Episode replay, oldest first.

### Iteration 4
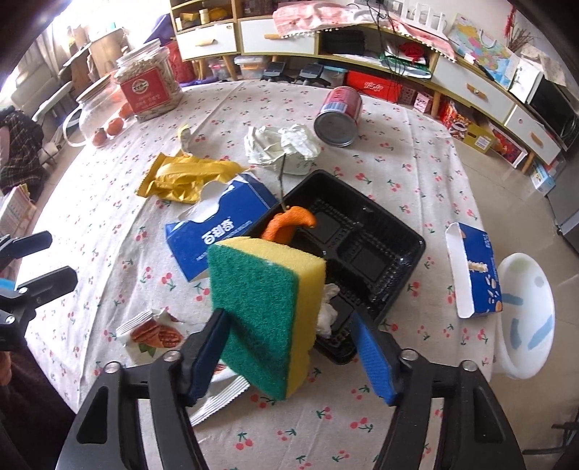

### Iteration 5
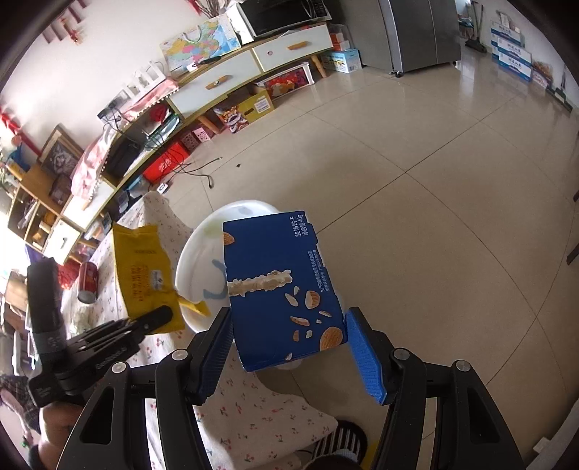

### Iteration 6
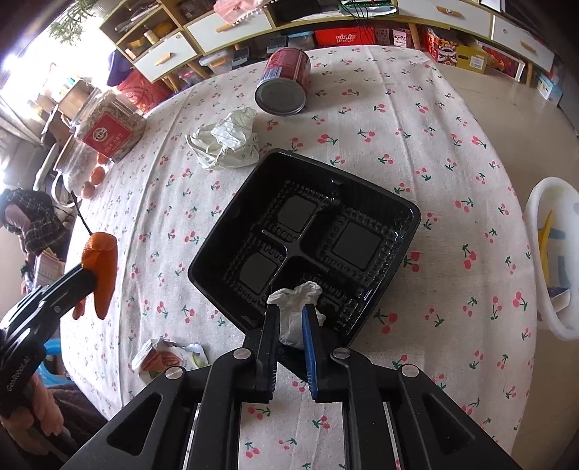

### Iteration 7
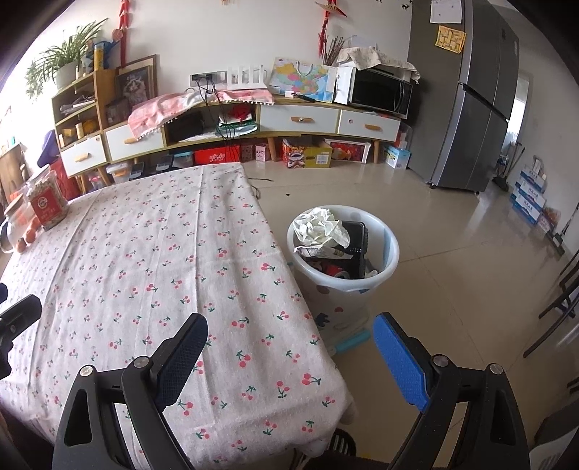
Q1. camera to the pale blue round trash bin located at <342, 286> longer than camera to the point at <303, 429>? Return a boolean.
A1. true

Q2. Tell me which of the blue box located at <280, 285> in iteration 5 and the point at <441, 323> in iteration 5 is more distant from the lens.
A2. point at <441, 323> in iteration 5

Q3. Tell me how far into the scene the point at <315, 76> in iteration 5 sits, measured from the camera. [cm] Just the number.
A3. 104.7

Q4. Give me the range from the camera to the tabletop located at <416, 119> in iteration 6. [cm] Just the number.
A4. 15.5

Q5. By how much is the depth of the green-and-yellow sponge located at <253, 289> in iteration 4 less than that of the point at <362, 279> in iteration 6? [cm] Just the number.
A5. 3.8

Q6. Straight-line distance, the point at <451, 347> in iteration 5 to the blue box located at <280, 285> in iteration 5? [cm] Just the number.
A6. 48.0

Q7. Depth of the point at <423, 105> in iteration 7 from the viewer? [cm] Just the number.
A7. 110.3

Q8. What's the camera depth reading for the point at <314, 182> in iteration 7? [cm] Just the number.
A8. 113.3

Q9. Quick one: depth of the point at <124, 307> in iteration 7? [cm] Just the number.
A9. 21.6

